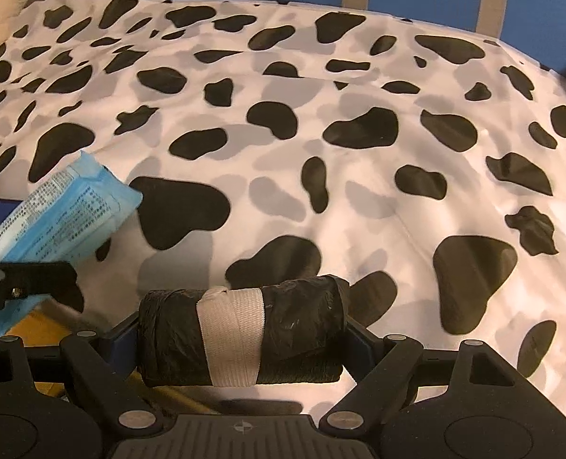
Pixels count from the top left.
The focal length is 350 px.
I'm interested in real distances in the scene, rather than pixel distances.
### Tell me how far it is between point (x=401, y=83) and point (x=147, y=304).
approx 424 mm

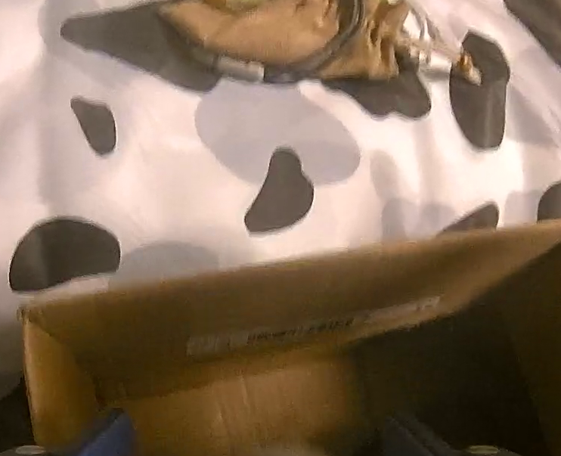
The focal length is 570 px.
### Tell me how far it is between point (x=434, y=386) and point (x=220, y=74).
approx 228 mm

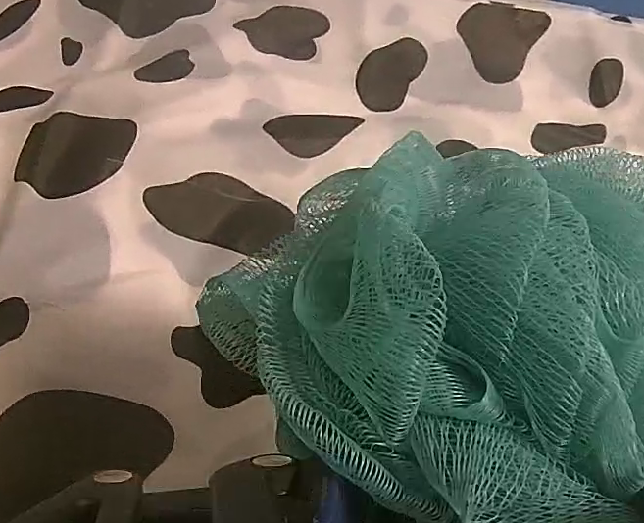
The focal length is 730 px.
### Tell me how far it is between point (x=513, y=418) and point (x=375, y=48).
approx 444 mm

